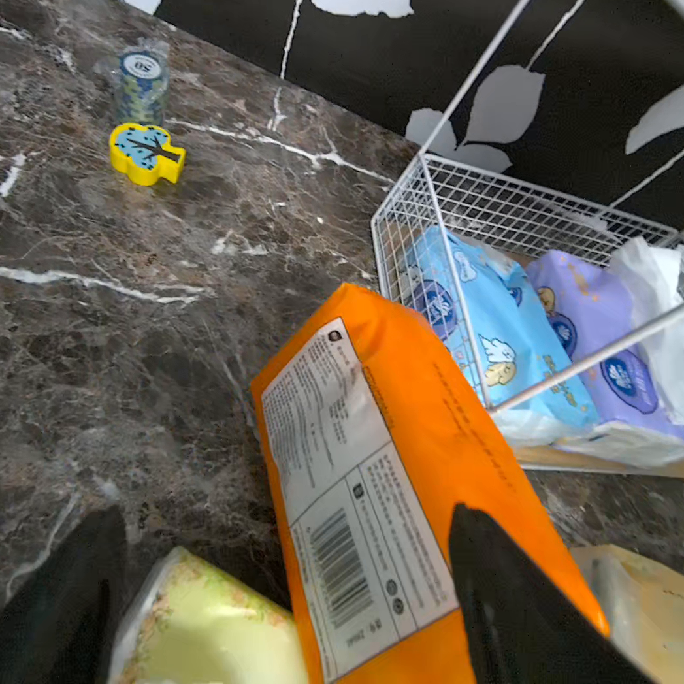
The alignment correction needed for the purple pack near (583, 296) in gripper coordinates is 8.5 inches right and 2.8 inches down.
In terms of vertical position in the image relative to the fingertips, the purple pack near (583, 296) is further up.
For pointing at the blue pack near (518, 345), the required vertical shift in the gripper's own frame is down.
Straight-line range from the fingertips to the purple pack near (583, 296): 12.6 inches.
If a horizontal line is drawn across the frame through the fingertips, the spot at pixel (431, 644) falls below it.
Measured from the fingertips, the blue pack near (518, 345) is 9.7 inches away.
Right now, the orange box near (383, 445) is 3.9 inches from the gripper tips.
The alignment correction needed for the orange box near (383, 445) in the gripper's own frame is 1.5 inches right and 2.2 inches down.
